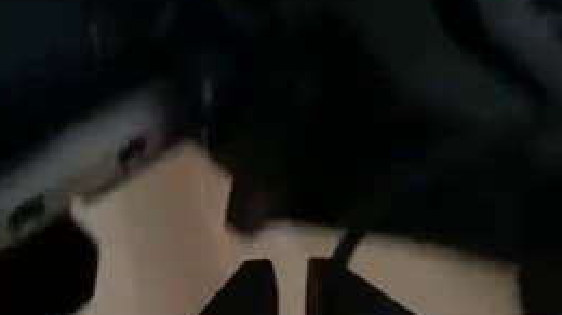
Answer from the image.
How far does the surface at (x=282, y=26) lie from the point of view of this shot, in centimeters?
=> The depth is 10.3 centimeters.
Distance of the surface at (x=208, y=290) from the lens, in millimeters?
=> Approximately 344 millimeters.
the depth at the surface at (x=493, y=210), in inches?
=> Approximately 4.5 inches.
